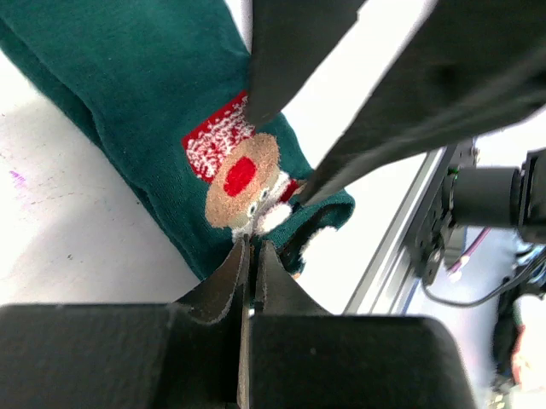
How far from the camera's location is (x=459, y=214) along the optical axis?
333 mm

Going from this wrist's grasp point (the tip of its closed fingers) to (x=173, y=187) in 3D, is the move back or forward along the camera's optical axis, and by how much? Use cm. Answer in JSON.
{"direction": "back", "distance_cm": 2.2}

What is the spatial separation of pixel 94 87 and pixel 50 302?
0.234ft

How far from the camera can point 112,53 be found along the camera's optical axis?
0.362ft

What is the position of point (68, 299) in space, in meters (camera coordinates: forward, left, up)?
(0.111, 0.068, -0.031)

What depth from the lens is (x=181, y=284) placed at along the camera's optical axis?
14.1 centimetres

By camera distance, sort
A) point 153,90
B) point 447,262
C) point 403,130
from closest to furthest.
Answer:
point 403,130, point 153,90, point 447,262

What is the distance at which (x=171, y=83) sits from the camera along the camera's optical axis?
125mm

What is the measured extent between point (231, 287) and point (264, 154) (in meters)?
0.083

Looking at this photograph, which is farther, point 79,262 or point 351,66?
point 351,66

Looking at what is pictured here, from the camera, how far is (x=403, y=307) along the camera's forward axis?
300mm

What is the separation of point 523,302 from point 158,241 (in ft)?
2.198

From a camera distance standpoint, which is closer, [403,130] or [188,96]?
[403,130]

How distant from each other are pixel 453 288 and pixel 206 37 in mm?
413

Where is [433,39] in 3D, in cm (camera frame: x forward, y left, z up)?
(5.5, -2.7, 2.8)

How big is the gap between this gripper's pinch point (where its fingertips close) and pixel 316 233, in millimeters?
31

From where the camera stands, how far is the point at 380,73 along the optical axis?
25.7 centimetres

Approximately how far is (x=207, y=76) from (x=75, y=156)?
5.8 centimetres

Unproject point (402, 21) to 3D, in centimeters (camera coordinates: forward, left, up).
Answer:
(28.1, -11.1, 15.7)

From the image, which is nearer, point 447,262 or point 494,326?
point 447,262

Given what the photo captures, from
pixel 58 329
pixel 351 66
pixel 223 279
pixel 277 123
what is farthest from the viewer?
pixel 351 66

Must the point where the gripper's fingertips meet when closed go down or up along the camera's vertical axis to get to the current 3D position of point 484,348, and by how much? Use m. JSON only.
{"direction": "down", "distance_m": 0.220}

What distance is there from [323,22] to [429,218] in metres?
0.253

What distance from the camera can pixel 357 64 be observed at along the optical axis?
233 mm

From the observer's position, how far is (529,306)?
0.573 m

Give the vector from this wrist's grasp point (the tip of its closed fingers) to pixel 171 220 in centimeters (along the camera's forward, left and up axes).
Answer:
(-2.0, 3.3, 1.2)

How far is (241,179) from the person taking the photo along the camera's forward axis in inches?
5.86
